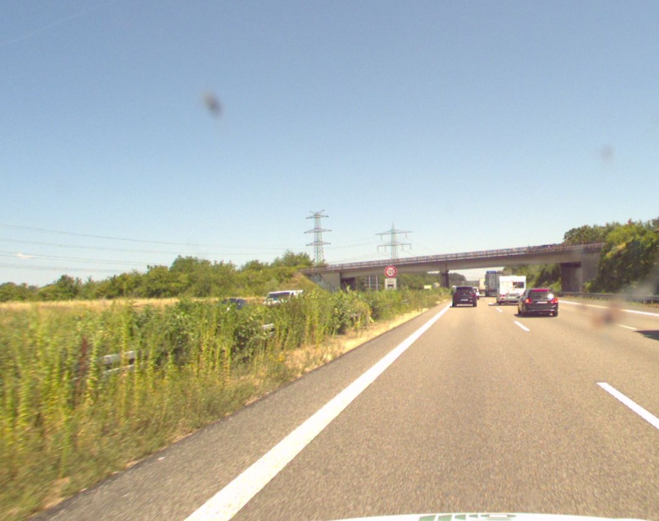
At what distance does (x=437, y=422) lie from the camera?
6.69 metres

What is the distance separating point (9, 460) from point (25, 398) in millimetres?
806

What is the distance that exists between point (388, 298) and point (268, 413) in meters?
27.2

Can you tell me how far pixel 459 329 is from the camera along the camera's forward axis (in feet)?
71.7

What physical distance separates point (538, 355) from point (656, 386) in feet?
15.1

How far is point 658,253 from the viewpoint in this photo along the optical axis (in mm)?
47913

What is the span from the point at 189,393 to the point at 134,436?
2220 mm

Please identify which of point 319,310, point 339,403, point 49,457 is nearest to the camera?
point 49,457

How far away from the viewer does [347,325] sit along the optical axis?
20.7m

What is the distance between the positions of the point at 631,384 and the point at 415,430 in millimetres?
4135

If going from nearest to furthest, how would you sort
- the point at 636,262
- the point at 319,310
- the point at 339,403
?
the point at 339,403, the point at 319,310, the point at 636,262

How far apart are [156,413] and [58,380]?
3.84 ft

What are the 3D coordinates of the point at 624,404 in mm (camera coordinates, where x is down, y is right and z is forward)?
(1815, 3760, 7097)

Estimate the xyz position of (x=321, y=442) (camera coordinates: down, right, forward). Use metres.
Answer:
(1.80, -0.02, 6.20)

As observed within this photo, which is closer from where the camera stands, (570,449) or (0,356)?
(570,449)

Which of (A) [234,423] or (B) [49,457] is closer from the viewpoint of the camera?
(B) [49,457]

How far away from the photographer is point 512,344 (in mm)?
15411

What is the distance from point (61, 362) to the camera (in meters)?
6.74

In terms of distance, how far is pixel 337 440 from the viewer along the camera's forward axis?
6166 mm

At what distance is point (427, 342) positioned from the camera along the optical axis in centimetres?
1681

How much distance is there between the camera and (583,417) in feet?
21.4

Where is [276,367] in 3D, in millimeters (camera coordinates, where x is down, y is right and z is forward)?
(1752, -758, 10352)

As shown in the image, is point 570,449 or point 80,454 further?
point 80,454
